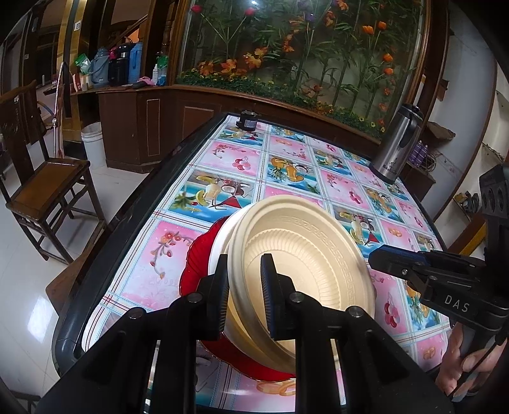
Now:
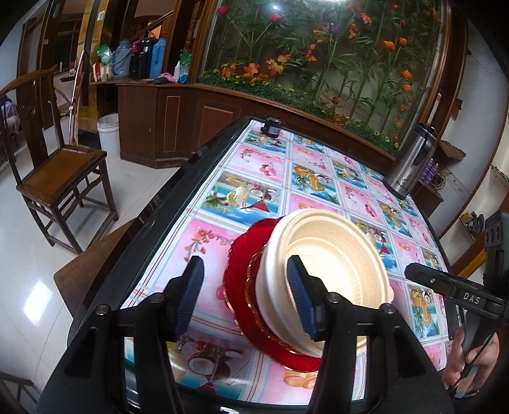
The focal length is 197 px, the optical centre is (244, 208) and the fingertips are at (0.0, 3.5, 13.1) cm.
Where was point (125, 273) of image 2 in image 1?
[96, 281]
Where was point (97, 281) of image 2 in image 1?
[72, 291]
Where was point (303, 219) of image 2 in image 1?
[265, 208]
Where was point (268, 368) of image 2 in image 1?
[239, 376]
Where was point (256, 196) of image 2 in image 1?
[228, 192]
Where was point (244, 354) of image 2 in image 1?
[211, 361]
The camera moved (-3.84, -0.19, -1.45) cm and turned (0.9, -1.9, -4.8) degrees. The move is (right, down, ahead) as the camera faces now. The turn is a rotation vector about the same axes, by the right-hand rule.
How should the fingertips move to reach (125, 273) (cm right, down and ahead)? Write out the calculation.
In image 1: (96, 281)
Lens distortion: too large to triangulate
Depth by eye ≈ 19.1 cm
Right of the camera ≈ -14.0 cm
Down from the camera ≈ 7.6 cm
Offset = (right, down, depth) - fingertips = (-14.0, 7.6, 19.1) - (0.0, 3.5, 13.1) = (-14.0, 4.1, 6.0) cm
Would the fingertips close on that exact spot? no
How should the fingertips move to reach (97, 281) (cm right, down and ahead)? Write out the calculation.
In image 1: (72, 291)
Lens distortion: too large to triangulate
Depth by eye ≈ 17.5 cm
Right of the camera ≈ -17.8 cm
Down from the camera ≈ 8.8 cm
Offset = (right, down, depth) - fingertips = (-17.8, 8.8, 17.5) - (0.0, 3.5, 13.1) = (-17.8, 5.3, 4.4) cm
Would the fingertips close on that exact spot? no
